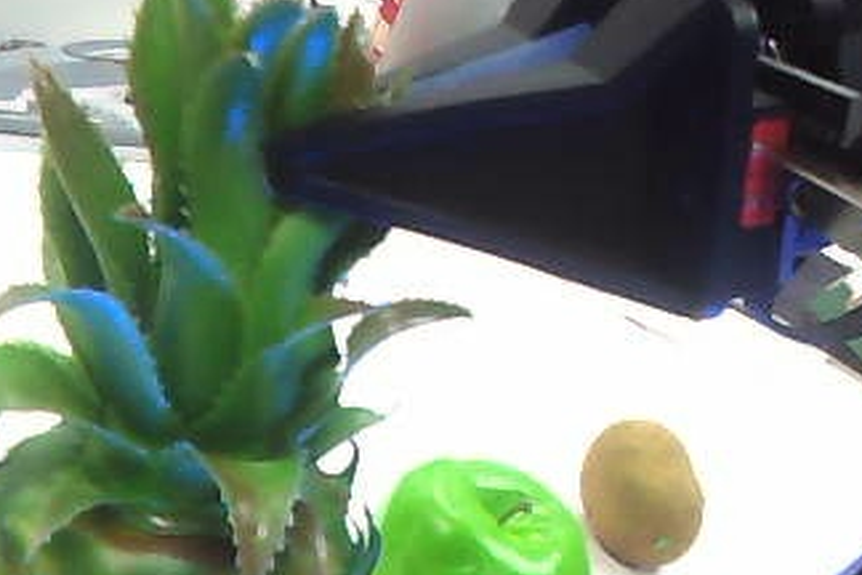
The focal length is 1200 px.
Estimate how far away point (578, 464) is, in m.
0.621
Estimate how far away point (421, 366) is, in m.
0.645
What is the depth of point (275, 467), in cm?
20.8
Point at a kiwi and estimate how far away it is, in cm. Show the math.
Location: (642, 496)
Edges: (612, 425), (667, 563)
Size in the image = sqrt((667 - 612)**2 + (563 - 425)**2) = 149 px
True size ~ 6.8 cm
Distance from the camera = focal length * true size / size in the image = 1200 * 6.8 / 149 = 54.8 cm
